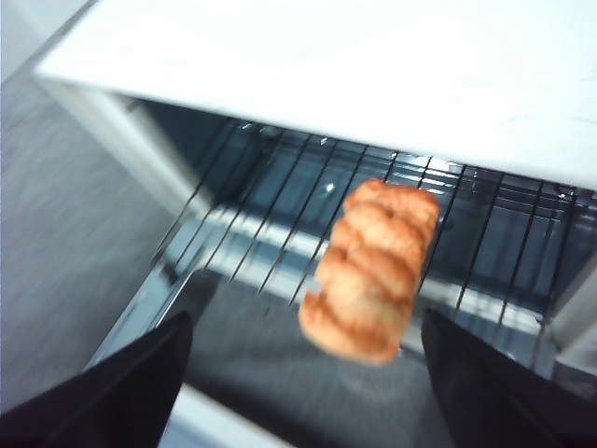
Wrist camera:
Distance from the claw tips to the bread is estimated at 10 cm.
